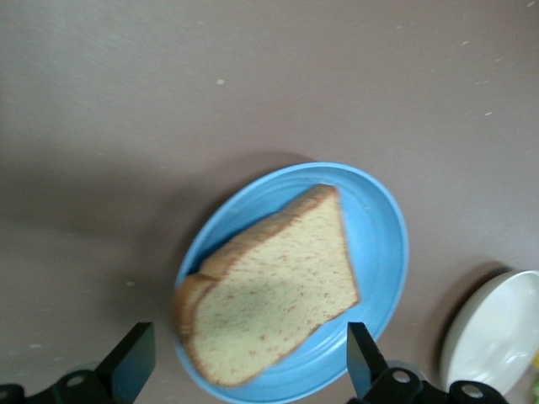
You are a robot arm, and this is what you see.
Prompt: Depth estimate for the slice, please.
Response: The camera is 22.3 cm from the slice.

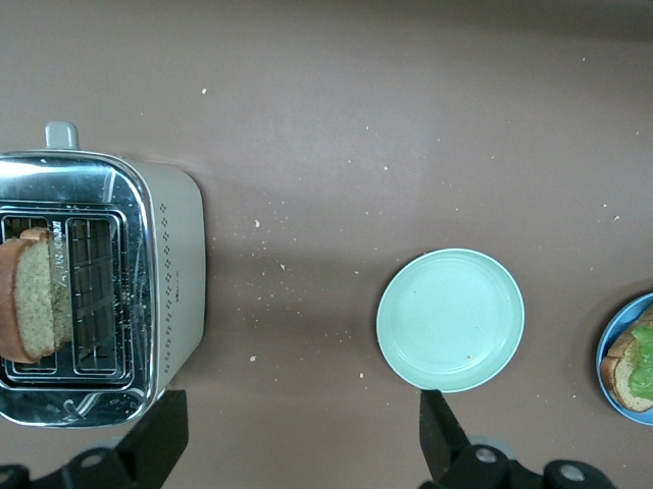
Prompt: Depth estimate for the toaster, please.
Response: The camera is 32.9 cm from the toaster.

